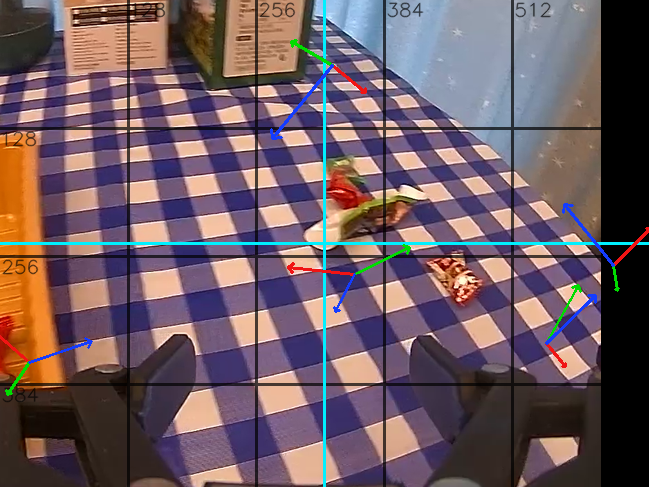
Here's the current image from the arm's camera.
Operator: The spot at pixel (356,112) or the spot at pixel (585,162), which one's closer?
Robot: spot at pixel (356,112)
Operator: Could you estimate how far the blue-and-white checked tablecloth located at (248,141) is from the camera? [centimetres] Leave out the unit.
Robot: 52.6
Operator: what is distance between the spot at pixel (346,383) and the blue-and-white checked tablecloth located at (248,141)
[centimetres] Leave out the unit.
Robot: 28.7
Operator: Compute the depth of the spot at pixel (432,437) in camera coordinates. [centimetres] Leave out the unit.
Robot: 31.3
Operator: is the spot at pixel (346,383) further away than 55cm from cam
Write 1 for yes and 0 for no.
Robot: 0
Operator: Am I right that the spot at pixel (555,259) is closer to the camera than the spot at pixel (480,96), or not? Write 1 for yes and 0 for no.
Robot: 1
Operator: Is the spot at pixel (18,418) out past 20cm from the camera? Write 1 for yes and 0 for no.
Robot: 0
